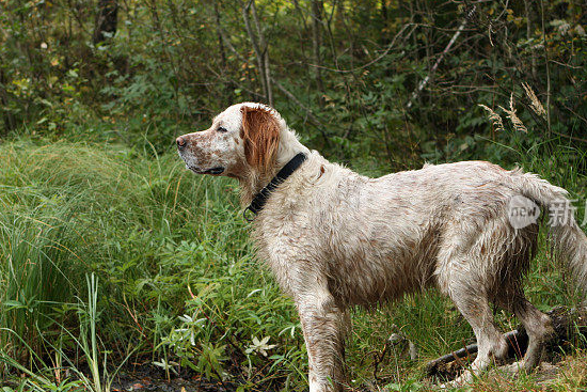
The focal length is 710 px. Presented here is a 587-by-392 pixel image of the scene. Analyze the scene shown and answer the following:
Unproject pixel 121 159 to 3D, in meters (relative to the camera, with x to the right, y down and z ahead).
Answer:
(-1.73, -0.36, 7.25)

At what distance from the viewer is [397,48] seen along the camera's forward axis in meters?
7.80

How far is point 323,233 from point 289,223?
19 centimetres

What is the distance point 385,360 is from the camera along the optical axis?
465 centimetres

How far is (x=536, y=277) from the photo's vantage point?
16.3ft

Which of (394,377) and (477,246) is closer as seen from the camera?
(477,246)

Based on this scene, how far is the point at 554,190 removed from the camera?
3621mm

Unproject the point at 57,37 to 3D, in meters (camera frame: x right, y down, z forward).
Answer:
(-3.25, -2.17, 9.97)

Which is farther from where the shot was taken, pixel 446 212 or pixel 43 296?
pixel 43 296

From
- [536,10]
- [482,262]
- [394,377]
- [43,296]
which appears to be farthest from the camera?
[536,10]

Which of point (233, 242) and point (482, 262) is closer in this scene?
point (482, 262)

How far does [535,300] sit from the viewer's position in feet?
16.0

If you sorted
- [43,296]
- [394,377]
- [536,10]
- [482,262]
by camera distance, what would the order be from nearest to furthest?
[482,262]
[394,377]
[43,296]
[536,10]

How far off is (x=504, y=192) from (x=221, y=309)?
2.30 metres

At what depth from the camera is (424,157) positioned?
695cm

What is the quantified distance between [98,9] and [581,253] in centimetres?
811

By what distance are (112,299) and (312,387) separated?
222cm

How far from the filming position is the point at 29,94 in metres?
8.79

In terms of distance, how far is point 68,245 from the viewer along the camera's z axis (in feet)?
17.4

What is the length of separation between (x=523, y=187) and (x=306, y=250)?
1.17 m

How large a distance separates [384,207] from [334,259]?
0.39m

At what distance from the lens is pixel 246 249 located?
19.6ft

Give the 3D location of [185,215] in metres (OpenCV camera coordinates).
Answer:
(-0.97, 0.17, 6.45)
